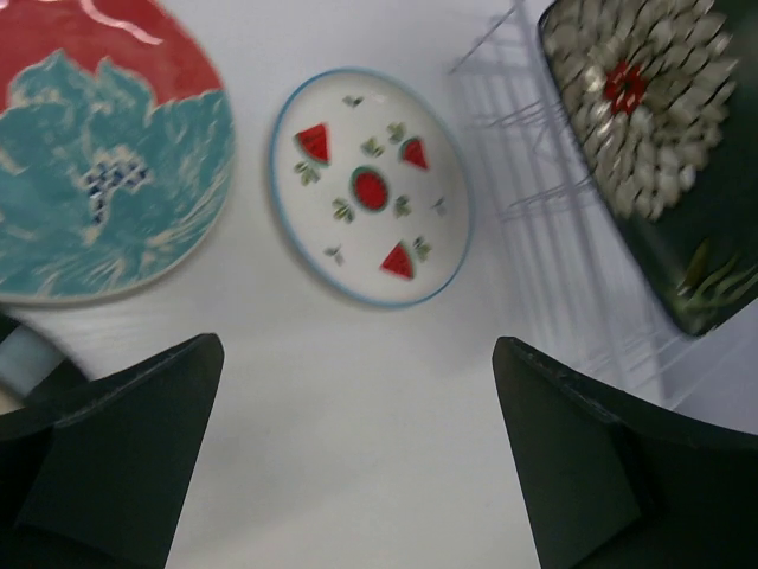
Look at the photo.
If the photo were rotated 180 degrees, which side would the floral plate near (96, 177) end up on, right or left?
Answer:
right
Of the two sideways gaps around the held square plate near (663, 153), is the gap to the left border the smaller one?
Answer:
no
The held square plate near (663, 153) sits toward which compass direction, west or east, if this photo was taken with the camera level and looking north?
Answer:
east
